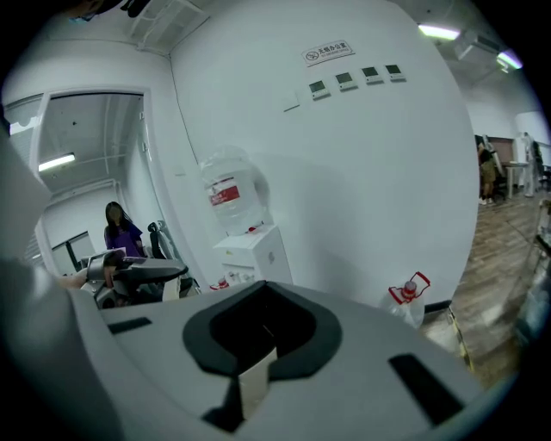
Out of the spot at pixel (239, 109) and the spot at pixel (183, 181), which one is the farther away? The spot at pixel (183, 181)
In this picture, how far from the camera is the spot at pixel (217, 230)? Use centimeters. 100.0 cm
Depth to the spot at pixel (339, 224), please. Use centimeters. 59.3 cm
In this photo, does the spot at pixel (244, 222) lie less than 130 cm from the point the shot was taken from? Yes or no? Yes
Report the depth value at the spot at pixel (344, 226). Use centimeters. 58.5 cm
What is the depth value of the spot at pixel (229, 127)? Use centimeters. 66.0 cm
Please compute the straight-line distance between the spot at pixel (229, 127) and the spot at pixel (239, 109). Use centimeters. 11.8 cm
